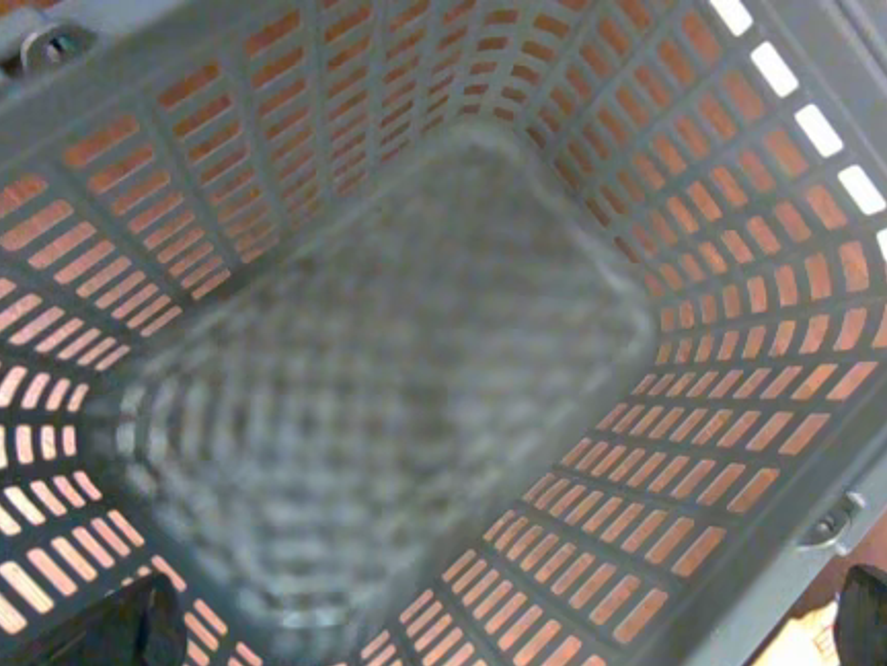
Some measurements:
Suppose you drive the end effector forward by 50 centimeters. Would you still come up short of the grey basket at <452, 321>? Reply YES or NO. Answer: NO.
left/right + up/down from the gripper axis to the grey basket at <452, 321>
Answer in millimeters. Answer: Left by 44 millimeters, down by 103 millimeters.
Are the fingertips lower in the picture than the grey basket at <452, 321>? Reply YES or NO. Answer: YES.
